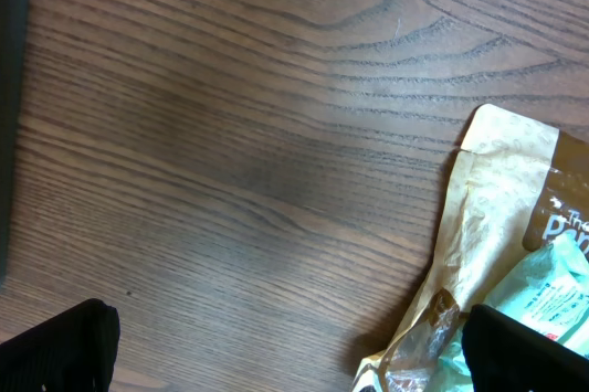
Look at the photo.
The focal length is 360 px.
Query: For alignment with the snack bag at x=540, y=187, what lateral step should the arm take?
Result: right 136 millimeters
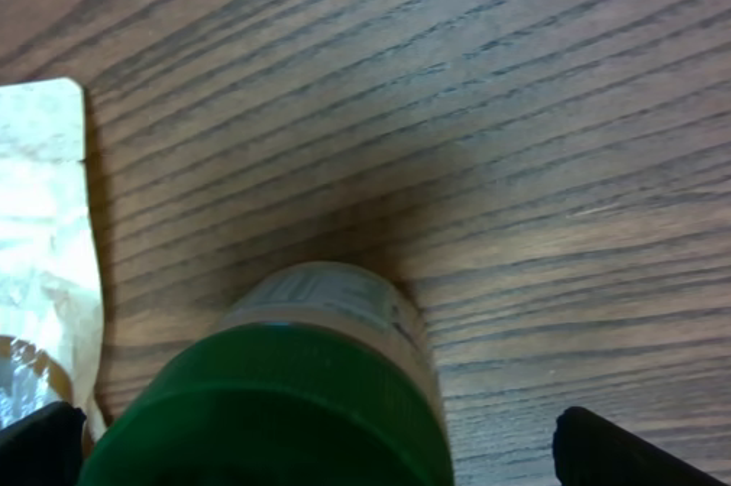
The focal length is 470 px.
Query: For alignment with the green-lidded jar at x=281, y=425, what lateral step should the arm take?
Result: left 7 millimeters
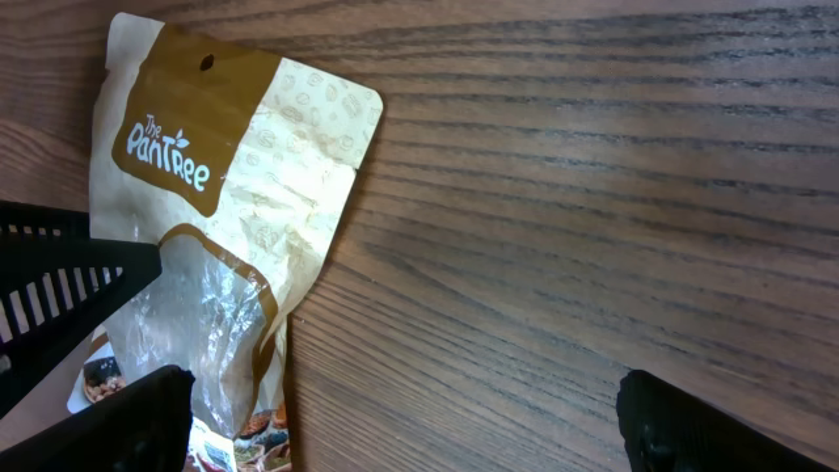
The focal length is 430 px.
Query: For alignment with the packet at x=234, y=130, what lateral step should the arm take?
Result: left 67 millimeters
